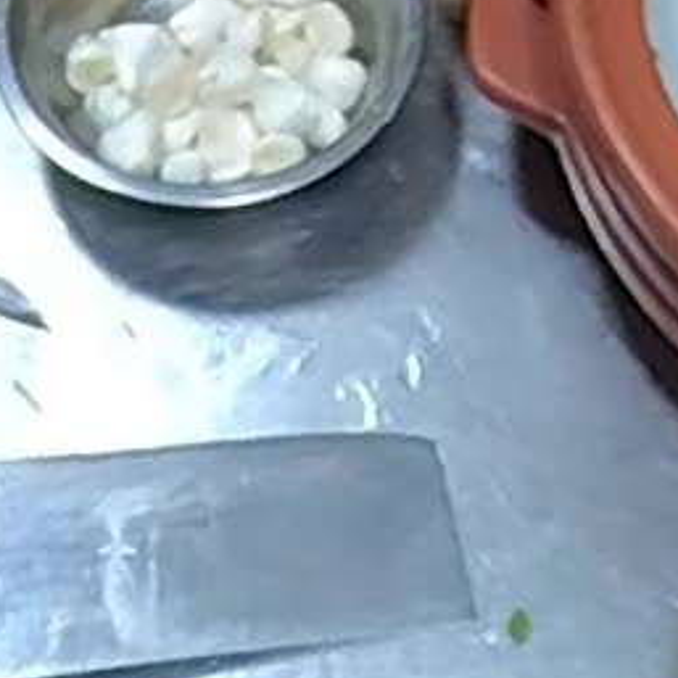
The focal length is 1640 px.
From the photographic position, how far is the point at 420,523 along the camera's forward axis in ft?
2.05

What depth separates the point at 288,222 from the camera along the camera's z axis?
26.97 inches

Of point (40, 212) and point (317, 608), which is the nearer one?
point (317, 608)

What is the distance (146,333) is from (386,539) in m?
0.13

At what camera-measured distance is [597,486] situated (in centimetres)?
64.1

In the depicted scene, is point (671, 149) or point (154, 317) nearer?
point (671, 149)

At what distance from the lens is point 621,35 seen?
0.58 meters

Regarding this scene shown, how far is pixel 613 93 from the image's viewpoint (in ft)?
1.89

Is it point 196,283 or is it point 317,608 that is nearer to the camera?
point 317,608

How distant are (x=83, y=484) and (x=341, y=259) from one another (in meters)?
0.14

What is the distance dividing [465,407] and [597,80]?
14.2 cm

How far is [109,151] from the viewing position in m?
0.66

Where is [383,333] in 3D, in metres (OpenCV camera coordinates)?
(0.018, -0.002, 0.654)

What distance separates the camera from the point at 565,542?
2.062 ft

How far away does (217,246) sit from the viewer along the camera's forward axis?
0.68m

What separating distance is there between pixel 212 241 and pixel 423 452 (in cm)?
12.3

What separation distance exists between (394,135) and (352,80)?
36mm

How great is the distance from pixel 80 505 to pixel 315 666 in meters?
0.10

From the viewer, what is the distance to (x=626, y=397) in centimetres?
65.7

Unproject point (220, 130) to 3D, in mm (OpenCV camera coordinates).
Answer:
(-49, -87, 675)

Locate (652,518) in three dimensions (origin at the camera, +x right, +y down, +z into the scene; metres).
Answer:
(0.117, 0.067, 0.636)
